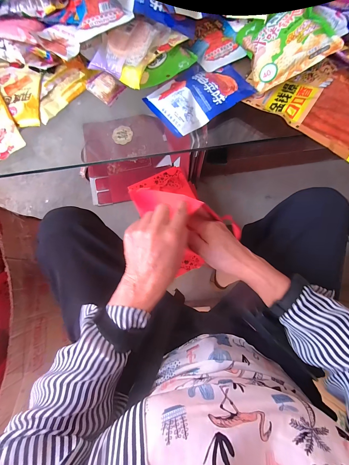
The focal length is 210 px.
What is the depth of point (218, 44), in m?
0.381
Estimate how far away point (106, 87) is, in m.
0.368
